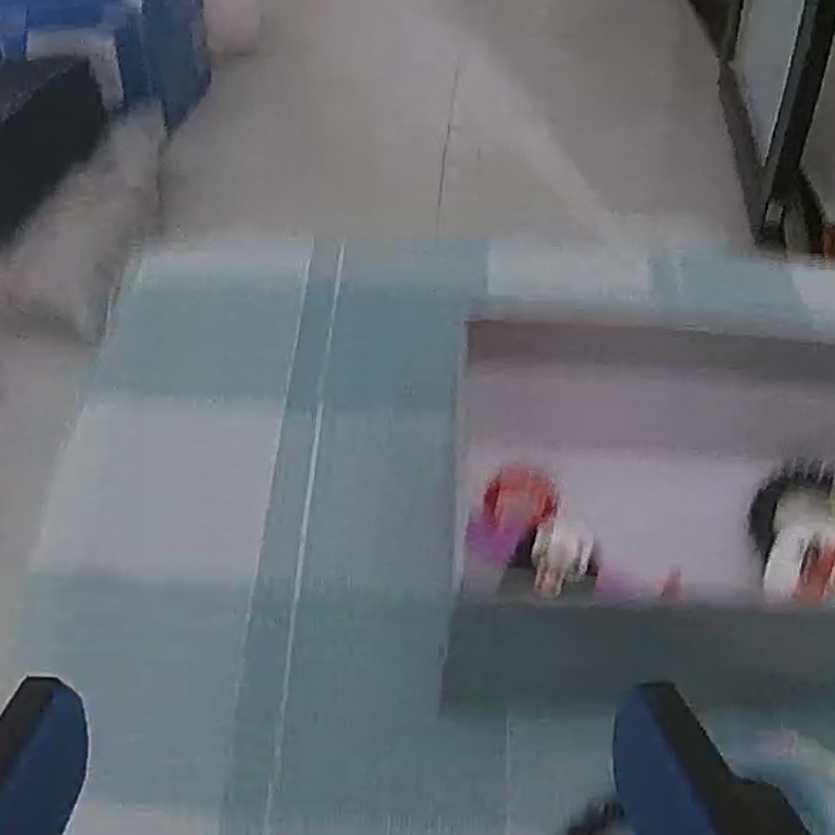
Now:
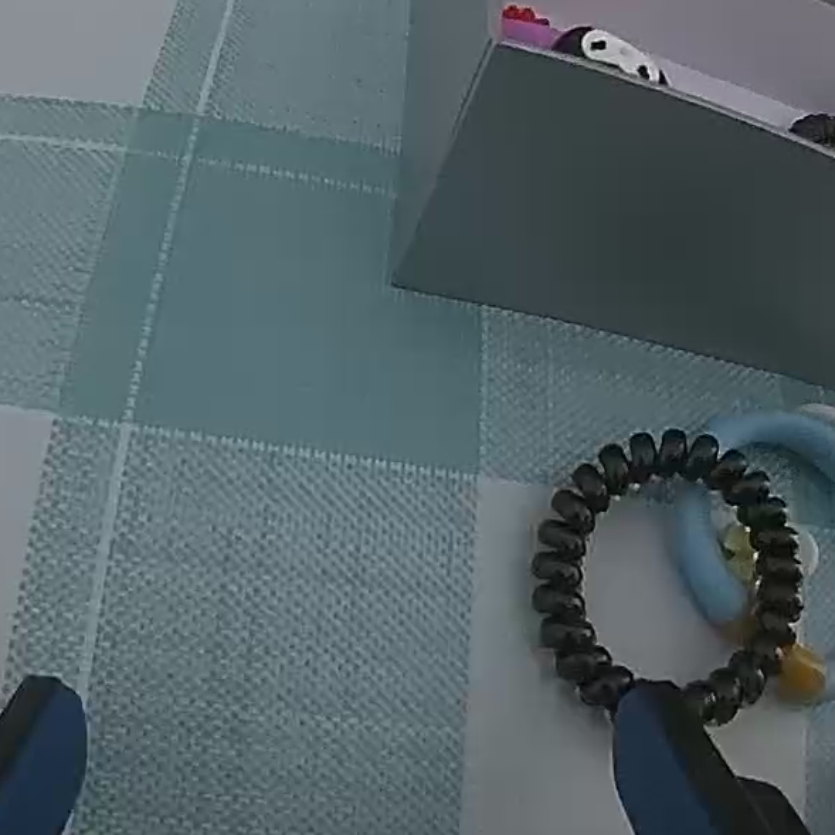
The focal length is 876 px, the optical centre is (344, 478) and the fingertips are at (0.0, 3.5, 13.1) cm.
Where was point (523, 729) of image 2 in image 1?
out of view
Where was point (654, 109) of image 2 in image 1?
[583, 617]
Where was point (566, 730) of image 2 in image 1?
out of view
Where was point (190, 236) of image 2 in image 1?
[300, 680]
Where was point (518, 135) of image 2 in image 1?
[493, 634]
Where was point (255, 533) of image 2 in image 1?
out of view
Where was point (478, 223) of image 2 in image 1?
[485, 674]
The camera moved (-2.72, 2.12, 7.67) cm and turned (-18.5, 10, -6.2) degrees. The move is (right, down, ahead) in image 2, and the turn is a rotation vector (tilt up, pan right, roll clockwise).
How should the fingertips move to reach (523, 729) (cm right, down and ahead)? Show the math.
In image 1: out of view, so can't triangulate
Depth ≈ 13.7 cm
Right of the camera ≈ 2.9 cm
Down from the camera ≈ 4.1 cm
Offset = (right, down, depth) − fingertips = (2.9, 4.1, 13.7) − (0.0, 3.5, 13.1) = (2.9, 0.6, 0.6) cm
Between the fingers? maybe
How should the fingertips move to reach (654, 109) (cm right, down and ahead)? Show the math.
In image 1: (583, 617)
Lens distortion: too large to triangulate
Depth ≈ 11.2 cm
Right of the camera ≈ 4.4 cm
Down from the camera ≈ -5.3 cm
Offset = (right, down, depth) − fingertips = (4.4, -5.3, 11.2) − (0.0, 3.5, 13.1) = (4.4, -8.8, -1.9) cm
Between the fingers? no
